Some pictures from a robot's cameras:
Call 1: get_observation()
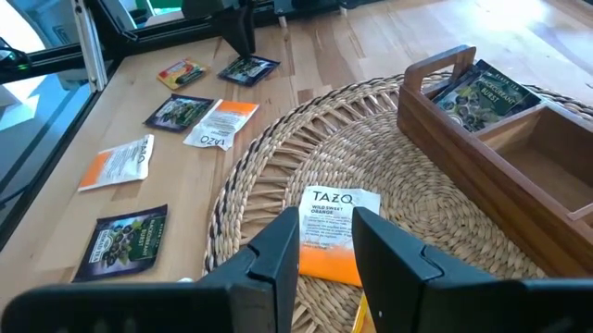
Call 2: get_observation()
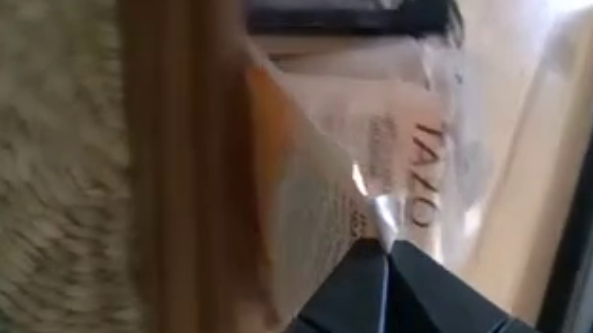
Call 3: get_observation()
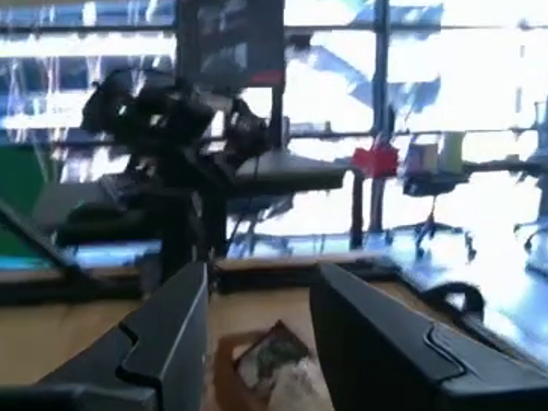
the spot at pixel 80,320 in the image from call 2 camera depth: 18 cm
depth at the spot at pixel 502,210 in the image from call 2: 35 cm
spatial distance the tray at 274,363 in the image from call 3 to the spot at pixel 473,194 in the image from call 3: 375 cm
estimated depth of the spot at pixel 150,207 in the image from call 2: 19 cm
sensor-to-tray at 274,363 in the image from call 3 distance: 46 cm
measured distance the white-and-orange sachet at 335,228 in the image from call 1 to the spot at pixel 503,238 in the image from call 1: 12 cm
